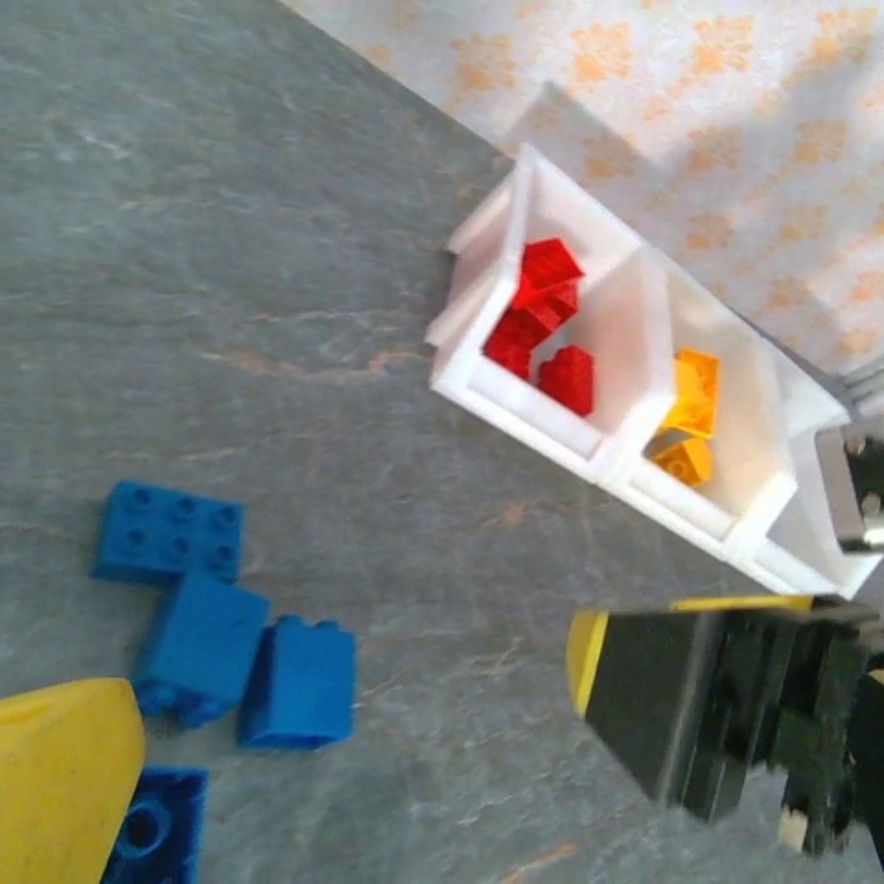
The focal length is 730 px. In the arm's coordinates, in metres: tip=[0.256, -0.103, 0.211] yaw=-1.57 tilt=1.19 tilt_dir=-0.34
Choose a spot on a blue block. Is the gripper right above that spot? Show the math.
Blue block: at (164, 535)
Where the gripper would land: (75, 848)
Error right in the picture ≈ -0.004 m
Error up in the picture ≈ 0.099 m
Picture right, in the arm's axes = (cos(yaw), sin(yaw)) = (cos(-1.57), sin(-1.57)) = (0.001, -1.000)
Picture up, in the arm's axes = (-sin(yaw), cos(yaw)) = (1.000, 0.001)
Move = error right × picture right + error up × picture up = -0.004 × (0.001, -1.000) + 0.099 × (1.000, 0.001) = (0.099, 0.004) m
New position = tip + move = (0.256, -0.103) + (0.099, 0.004) = (0.355, -0.099) m
Distance to move = √(0.099² + 0.004²) = 0.099 m
Lined up (within 0.02 m)? 0.099 ≥ 0.02, so no
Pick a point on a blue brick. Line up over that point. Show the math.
Blue brick: at (201, 643)
Where the gripper would land: (75, 848)
Error right in the picture ≈ 0.014 m
Error up in the picture ≈ 0.059 m
Picture right, in the arm's axes = (cos(yaw), sin(yaw)) = (cos(-1.57), sin(-1.57)) = (0.001, -1.000)
Picture up, in the arm's axes = (-sin(yaw), cos(yaw)) = (1.000, 0.001)
Move = error right × picture right + error up × picture up = 0.014 × (0.001, -1.000) + 0.059 × (1.000, 0.001) = (0.059, -0.014) m
New position = tip + move = (0.256, -0.103) + (0.059, -0.014) = (0.315, -0.117) m
Distance to move = √(0.059² + (-0.014)²) = 0.061 m
Lined up before the move (within 0.02 m)? 0.061 ≥ 0.02, so no
